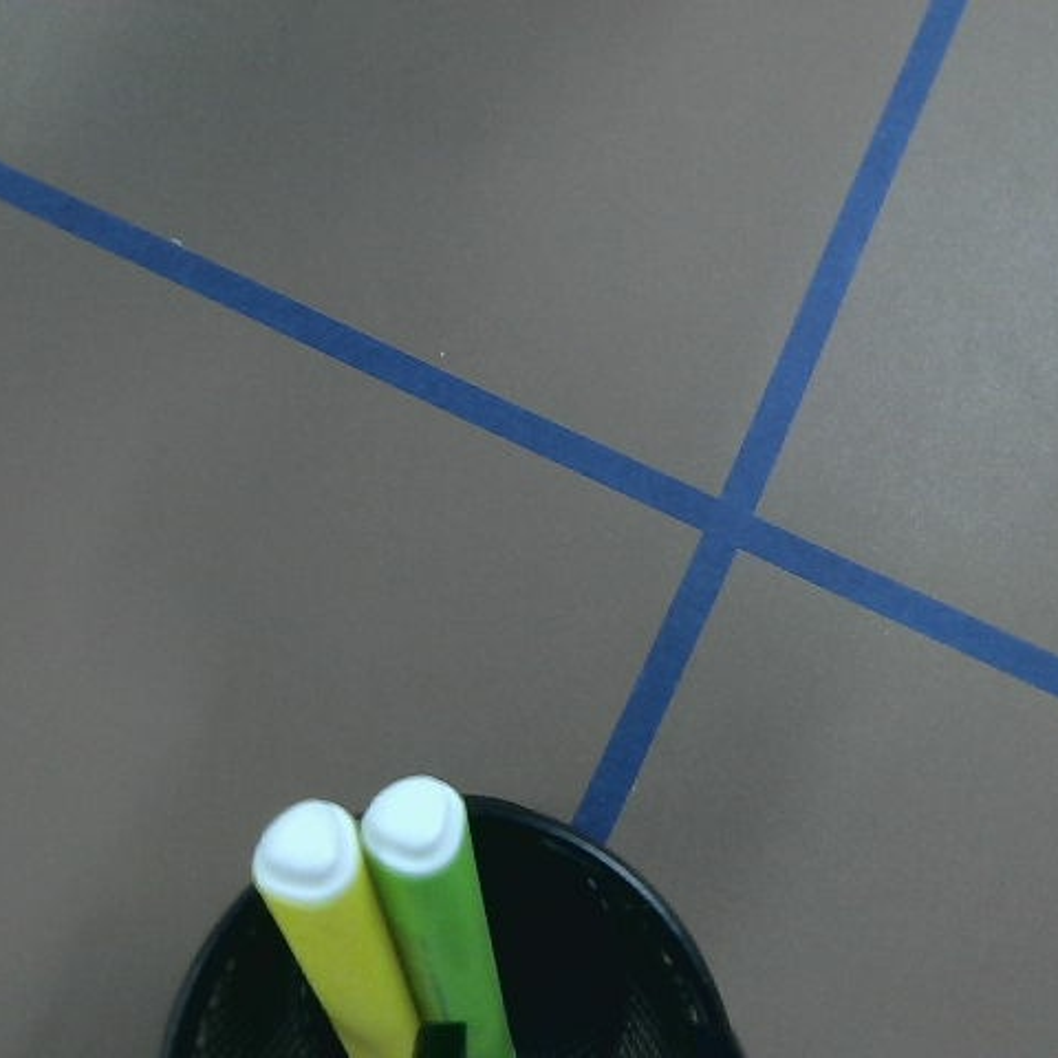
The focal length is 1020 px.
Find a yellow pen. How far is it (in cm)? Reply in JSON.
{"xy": [311, 876], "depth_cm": 15.0}
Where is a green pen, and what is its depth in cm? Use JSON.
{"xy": [419, 849], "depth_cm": 15.4}
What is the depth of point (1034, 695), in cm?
26.2
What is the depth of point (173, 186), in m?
0.290
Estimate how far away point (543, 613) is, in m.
0.266
